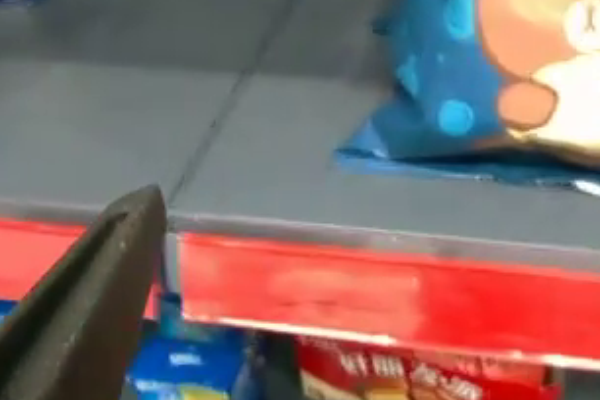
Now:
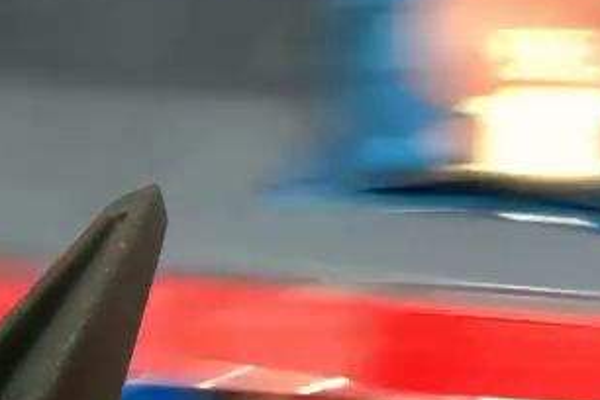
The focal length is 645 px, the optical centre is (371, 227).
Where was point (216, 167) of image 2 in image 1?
[274, 143]
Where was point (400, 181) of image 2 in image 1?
[451, 152]
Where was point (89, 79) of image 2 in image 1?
[152, 64]
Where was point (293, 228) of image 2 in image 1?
[349, 197]
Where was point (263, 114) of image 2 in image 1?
[317, 95]
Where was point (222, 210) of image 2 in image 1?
[282, 181]
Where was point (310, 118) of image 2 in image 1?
[361, 98]
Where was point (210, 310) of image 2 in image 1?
[273, 272]
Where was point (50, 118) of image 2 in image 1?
[118, 100]
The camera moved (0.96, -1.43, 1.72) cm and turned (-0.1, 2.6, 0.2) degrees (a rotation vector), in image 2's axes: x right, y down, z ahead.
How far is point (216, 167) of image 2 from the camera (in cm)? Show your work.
Match in image 1: (274, 143)
Lens distortion: small
With the camera's turn undone = (274, 143) rotated by (0.1, -2.6, -0.2) degrees = (244, 142)
Disparity in x = 244 - 216 = 28 px
Pixels from centre = 244 - 371 = -127 px
Depth = (focal length * move right - pixels from centre * move ahead) / disparity = (645 * 0.96 - (-127) * 1.72) / 28 = (619.2 - (-218.44)) / 28 = 837.64 / 28 = 29.9 cm
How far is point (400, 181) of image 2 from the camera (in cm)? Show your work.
Match in image 1: (451, 152)
Lens distortion: small
With the camera's turn undone = (451, 152) rotated by (0.1, -2.6, -0.2) degrees = (421, 151)
Disparity in y = 151 - 181 = -30 px
Pixels from centre = 151 - 227 = -76 px
Depth = (focal length * move down - pixels from centre * move ahead) / disparity = (645 * (-1.43) - (-76) * 1.72) / (-30) = (-922.35 - (-130.72)) / (-30) = -791.63 / (-30) = 26.4 cm
